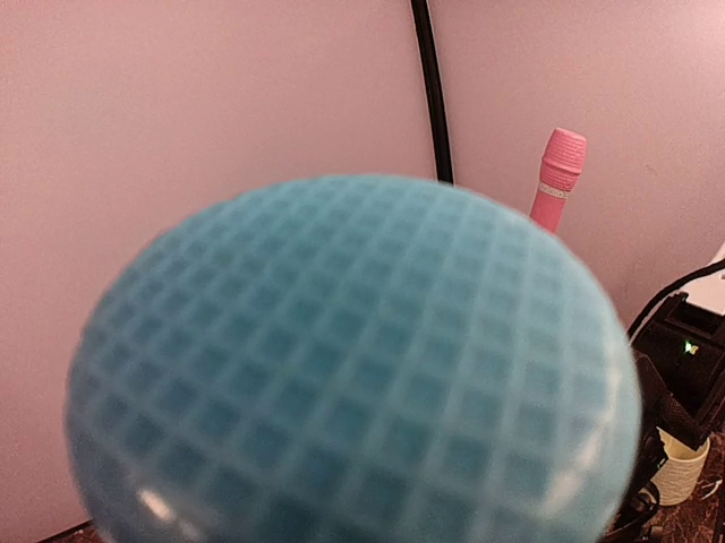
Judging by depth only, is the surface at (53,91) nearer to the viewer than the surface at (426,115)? Yes
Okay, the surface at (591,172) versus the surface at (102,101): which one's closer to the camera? surface at (102,101)
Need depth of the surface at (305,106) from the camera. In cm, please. 66.1
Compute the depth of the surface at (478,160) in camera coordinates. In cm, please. 88.3
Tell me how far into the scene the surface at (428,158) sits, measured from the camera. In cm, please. 91.5
